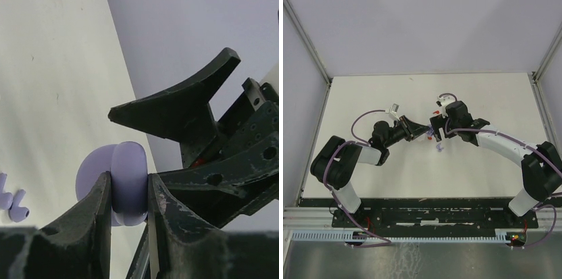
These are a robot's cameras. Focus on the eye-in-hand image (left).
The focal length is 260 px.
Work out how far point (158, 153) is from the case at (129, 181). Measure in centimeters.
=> 67.5
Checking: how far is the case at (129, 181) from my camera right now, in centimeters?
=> 13.4
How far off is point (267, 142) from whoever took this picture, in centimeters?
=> 14.6
